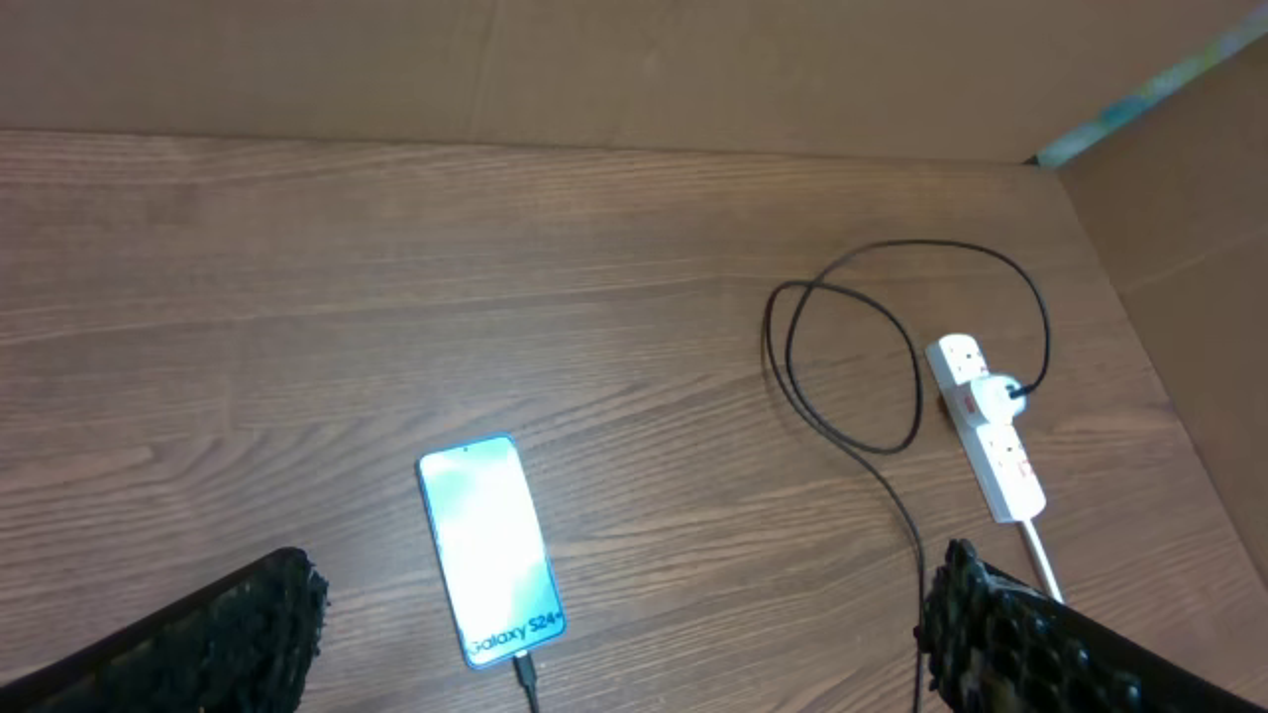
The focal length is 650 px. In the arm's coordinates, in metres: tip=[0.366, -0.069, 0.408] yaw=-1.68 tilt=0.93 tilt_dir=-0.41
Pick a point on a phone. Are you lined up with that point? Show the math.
Phone: at (486, 531)
Where the gripper would land if it went straight down: (411, 626)
Gap right in the picture ≈ 0.044 m
Gap up in the picture ≈ 0.067 m
Picture right, in the arm's axes = (cos(yaw), sin(yaw)) = (cos(-1.68), sin(-1.68)) = (-0.109, -0.994)
Picture up, in the arm's axes = (-sin(yaw), cos(yaw)) = (0.994, -0.109)
Move = gap right × picture right + gap up × picture up = 0.044 × (-0.109, -0.994) + 0.067 × (0.994, -0.109) = (0.062, -0.051) m
Target = tip + move = (0.366, -0.069) + (0.062, -0.051) = (0.428, -0.120) m
Distance to move = √(0.062² + (-0.051)²) = 0.080 m
Lined up (within 0.02 m)? 0.080 ≥ 0.02, so no
